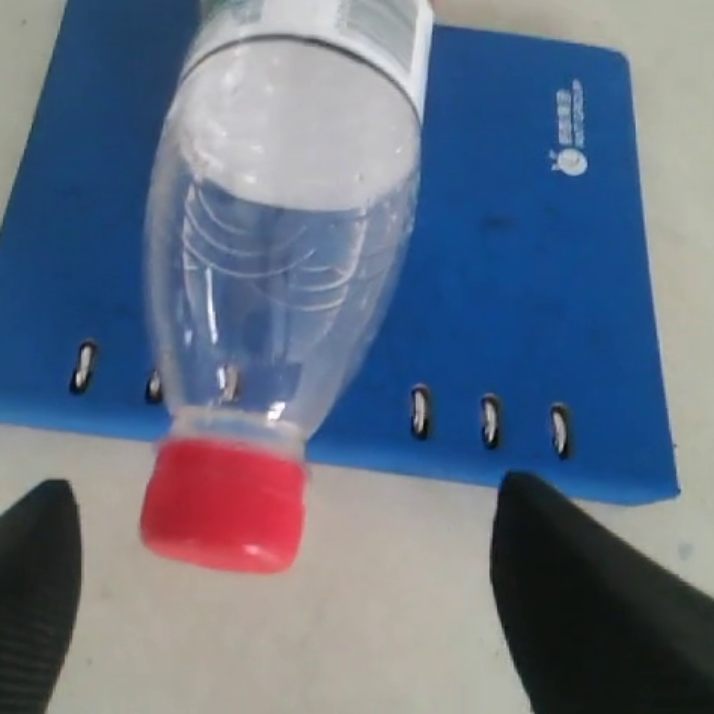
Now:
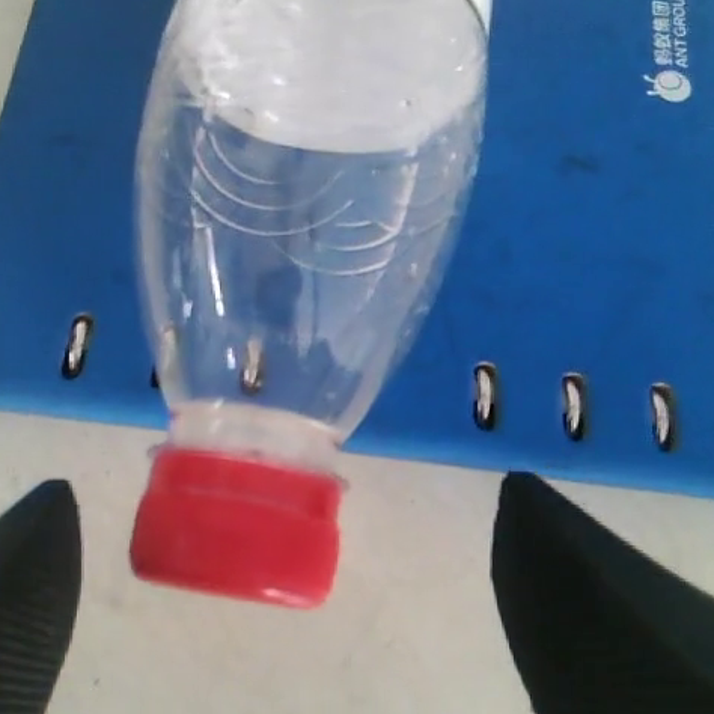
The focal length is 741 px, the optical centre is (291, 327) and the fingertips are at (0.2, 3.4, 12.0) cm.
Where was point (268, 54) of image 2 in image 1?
[250, 131]
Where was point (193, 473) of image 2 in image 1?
[192, 458]
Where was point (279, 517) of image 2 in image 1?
[259, 490]
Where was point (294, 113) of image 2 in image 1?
[269, 178]
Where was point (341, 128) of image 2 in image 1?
[306, 191]
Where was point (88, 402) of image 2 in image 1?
[91, 416]
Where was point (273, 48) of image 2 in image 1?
[254, 126]
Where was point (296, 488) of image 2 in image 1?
[271, 471]
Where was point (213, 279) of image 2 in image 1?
[209, 312]
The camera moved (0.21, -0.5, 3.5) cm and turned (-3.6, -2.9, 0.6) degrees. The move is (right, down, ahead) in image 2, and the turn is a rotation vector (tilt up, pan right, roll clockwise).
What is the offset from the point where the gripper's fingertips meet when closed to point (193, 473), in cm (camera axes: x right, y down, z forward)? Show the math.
Same point in image 1: (192, 458)
Lens distortion: small
Without the rotation = (192, 458) rotated by (3.6, 2.9, -0.6) degrees = (232, 411)
Disparity in y = 411 - 473 = -62 px
Pixels from centre = 411 - 327 = 84 px
Depth = (focal length * move down - pixels from centre * move ahead) / disparity = (741 * (-0.5) - 84 * 3.5) / (-62) = (-370.5 - 294) / (-62) = -664.5 / (-62) = 10.7 cm
Right of the camera = (x - centre x) * depth / focal length = (193 - 291) * 10.7 / 741 = -1.4 cm
Down from the camera = (y - centre y) * depth / focal length = (473 - 327) * 10.7 / 741 = 2.1 cm
From the fingertips = (right, down, depth) - fingertips = (-1.4, 2.1, 10.7) - (0.2, 3.4, 12.0) = (-1.6, -1.3, -1.3) cm
If I closed now, would that point be between the fingertips? maybe
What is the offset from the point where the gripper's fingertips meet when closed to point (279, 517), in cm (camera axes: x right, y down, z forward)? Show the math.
Same point in image 1: (259, 490)
Lens distortion: small
Without the rotation = (259, 490) rotated by (3.6, 2.9, -0.6) degrees = (298, 442)
Disparity in y = 442 - 517 = -75 px
Pixels from centre = 442 - 327 = 115 px
Depth = (focal length * move down - pixels from centre * move ahead) / disparity = (741 * (-0.5) - 115 * 3.5) / (-75) = (-370.5 - 402.5) / (-75) = -773 / (-75) = 10.3 cm
Right of the camera = (x - centre x) * depth / focal length = (279 - 291) * 10.3 / 741 = -0.2 cm
Down from the camera = (y - centre y) * depth / focal length = (517 - 327) * 10.3 / 741 = 2.6 cm
From the fingertips = (right, down, depth) - fingertips = (-0.2, 2.6, 10.3) - (0.2, 3.4, 12.0) = (-0.4, -0.8, -1.7) cm
If I closed now, would that point be between the fingertips? maybe
